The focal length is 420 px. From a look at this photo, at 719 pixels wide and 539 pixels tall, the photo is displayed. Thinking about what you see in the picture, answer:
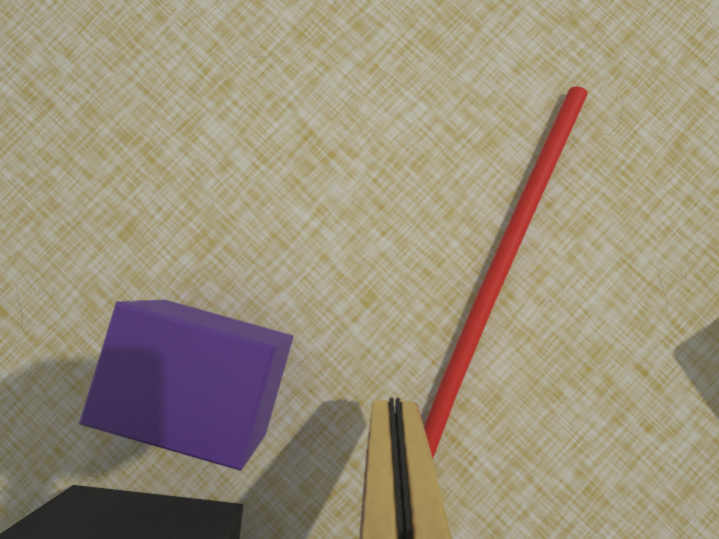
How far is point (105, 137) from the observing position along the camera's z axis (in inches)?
6.07

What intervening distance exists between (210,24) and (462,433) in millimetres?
176

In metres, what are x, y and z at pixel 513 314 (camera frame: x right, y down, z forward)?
(0.055, 0.016, 0.149)

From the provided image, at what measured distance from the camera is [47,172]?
154mm

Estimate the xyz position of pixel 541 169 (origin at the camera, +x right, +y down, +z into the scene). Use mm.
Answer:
(64, -35, 146)

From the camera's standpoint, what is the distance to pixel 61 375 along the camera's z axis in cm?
14.9

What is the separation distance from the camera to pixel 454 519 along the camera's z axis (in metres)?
0.146

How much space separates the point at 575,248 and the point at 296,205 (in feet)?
0.336

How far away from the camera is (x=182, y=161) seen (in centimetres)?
15.3

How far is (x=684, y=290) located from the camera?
0.149 meters

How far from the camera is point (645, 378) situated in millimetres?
148

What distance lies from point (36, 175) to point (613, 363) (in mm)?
220

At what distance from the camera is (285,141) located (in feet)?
0.503

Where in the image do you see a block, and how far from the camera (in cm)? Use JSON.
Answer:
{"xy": [187, 380], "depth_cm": 11.7}

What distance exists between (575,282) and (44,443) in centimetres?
19.8
